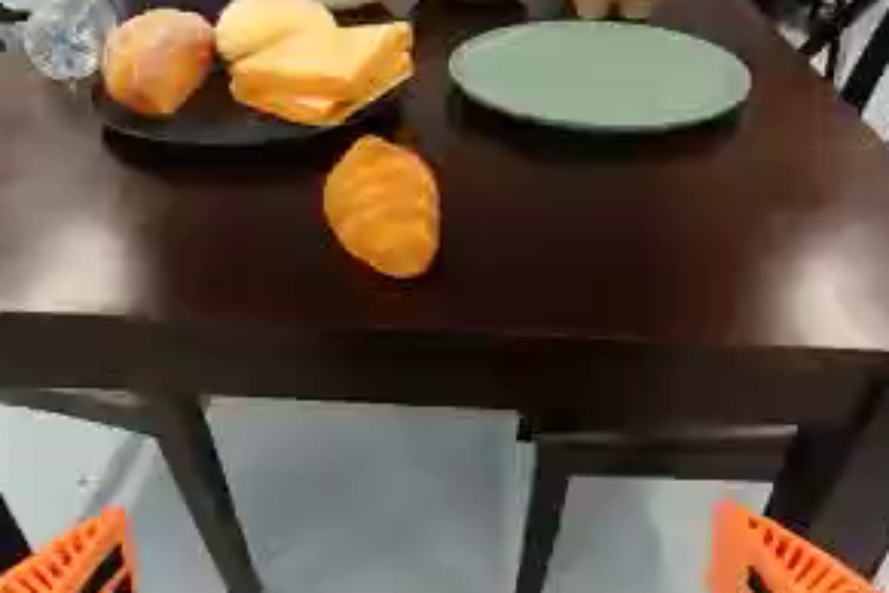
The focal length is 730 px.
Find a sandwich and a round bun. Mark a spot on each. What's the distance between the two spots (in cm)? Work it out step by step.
Sandwich: pixel (325, 65), depth: about 55.8 cm
Round bun: pixel (157, 59), depth: about 57.1 cm
Offset across the image: about 13.4 cm
Depth offset = 57.1 - 55.8 = 1.3 cm
Straight-line distance = sqrt(offset across the image^2 + depth offset^2) = sqrt(13.4^2 + 1.3^2) = 13.5 cm
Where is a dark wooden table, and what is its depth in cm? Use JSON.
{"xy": [792, 276], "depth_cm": 41.4}
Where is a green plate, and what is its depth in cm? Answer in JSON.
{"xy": [606, 81], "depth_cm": 63.0}
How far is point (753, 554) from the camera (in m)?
0.159
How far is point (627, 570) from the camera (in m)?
1.068
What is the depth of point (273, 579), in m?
1.069
